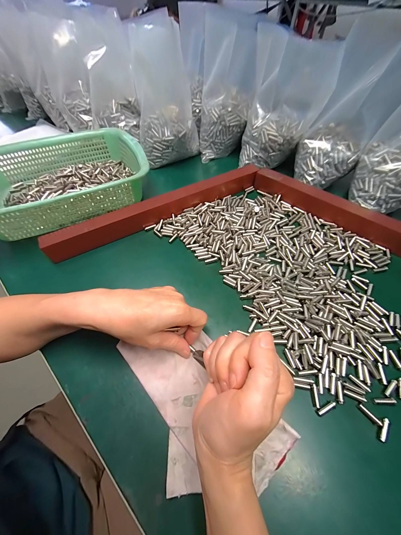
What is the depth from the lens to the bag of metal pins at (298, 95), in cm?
38.5
